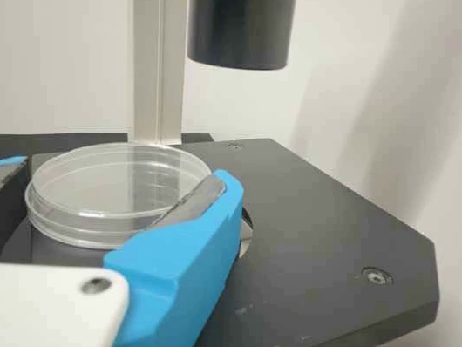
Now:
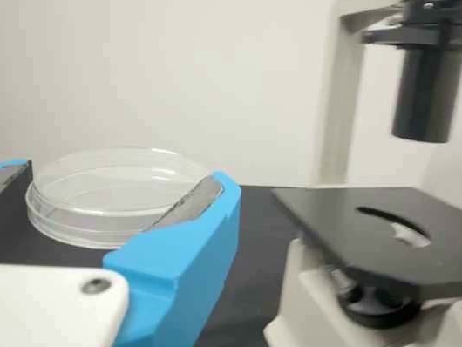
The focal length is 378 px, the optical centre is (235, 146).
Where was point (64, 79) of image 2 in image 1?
out of view
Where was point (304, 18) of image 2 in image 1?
out of view
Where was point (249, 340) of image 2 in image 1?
out of view
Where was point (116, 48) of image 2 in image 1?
out of view
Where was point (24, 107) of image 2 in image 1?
out of view
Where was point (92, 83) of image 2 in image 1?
out of view
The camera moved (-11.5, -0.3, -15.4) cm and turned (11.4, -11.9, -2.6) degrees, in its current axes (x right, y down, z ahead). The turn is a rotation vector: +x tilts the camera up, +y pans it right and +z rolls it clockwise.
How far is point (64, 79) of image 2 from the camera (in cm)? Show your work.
Match in image 1: out of view, so can't triangulate
Estimated depth ≈ 96.4 cm
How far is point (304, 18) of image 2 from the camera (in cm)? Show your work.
Match in image 1: out of view, so can't triangulate
Estimated depth ≈ 93.4 cm
